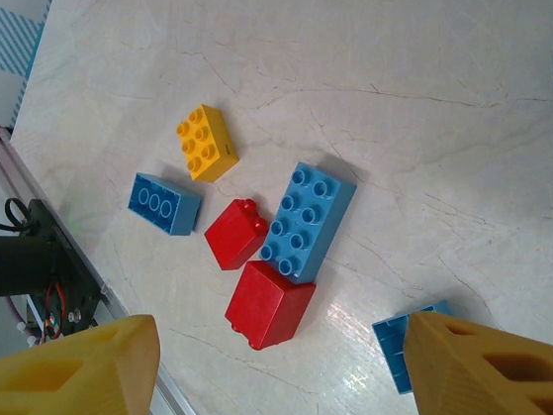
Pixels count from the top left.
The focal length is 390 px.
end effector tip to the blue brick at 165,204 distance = 223 millimetres
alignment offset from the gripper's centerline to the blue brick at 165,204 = left by 86 millimetres, then down by 70 millimetres
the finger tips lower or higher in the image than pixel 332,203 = lower
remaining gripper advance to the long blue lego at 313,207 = 120 millimetres
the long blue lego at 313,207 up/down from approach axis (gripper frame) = down by 32 millimetres
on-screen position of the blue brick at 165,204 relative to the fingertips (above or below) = above
